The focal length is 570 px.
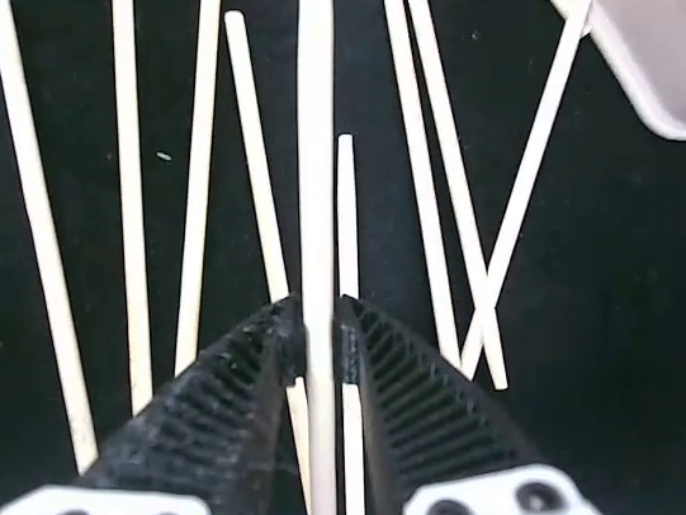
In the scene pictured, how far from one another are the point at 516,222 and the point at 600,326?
0.152ft

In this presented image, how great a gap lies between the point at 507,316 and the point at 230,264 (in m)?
0.093

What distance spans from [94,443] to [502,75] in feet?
0.563

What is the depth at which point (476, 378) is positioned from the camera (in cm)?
19.0

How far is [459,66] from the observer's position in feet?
0.615

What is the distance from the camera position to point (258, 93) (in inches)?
7.03

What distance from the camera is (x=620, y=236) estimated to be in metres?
0.195

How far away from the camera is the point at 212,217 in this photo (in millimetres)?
178

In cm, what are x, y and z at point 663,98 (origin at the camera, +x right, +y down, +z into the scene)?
(10.8, -5.4, 19.1)

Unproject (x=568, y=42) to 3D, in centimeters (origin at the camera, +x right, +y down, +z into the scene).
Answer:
(7.6, -7.2, 18.9)

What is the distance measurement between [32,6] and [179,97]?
49 mm

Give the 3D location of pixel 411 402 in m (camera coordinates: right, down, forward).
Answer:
(0.012, 0.025, 0.098)

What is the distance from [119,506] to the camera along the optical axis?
2.96 inches

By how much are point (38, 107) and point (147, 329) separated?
0.239 ft

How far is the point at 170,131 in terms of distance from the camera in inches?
6.93

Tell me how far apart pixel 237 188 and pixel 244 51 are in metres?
0.042

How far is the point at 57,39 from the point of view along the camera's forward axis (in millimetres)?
172

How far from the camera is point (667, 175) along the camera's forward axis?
7.74 inches
